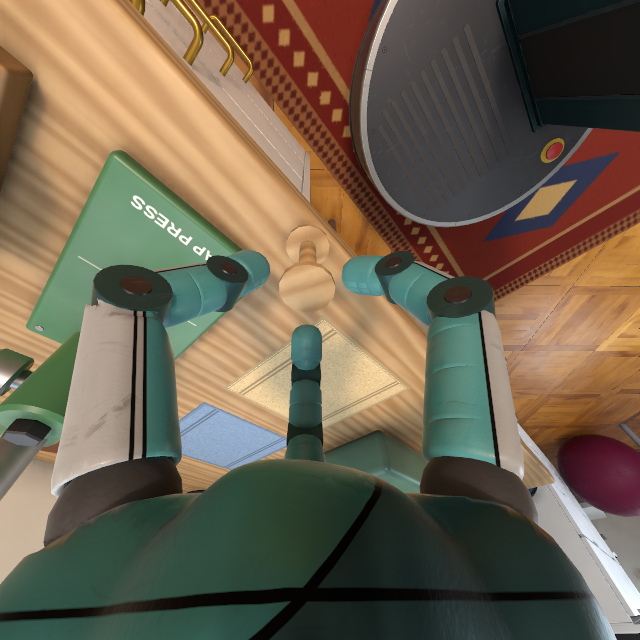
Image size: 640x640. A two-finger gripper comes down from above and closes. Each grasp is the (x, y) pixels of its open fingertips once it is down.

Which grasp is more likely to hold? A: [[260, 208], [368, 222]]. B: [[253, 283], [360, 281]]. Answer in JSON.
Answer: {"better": "B", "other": "slips"}

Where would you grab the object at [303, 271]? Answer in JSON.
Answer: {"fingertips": [[265, 262], [346, 265]]}

